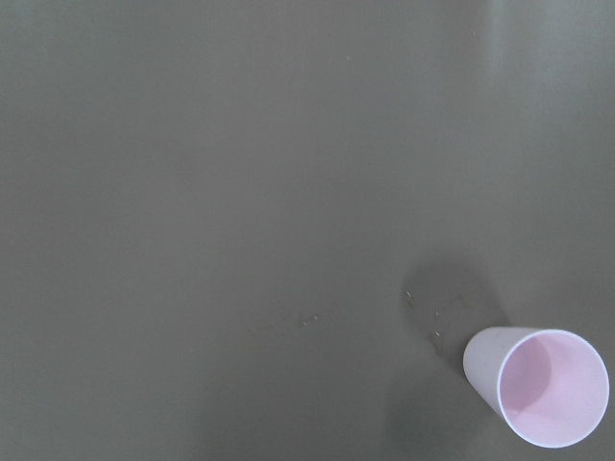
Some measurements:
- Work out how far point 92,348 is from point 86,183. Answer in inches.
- about 5.2 inches
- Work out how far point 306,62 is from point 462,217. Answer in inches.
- about 7.4 inches
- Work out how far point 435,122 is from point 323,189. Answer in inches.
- about 4.5 inches
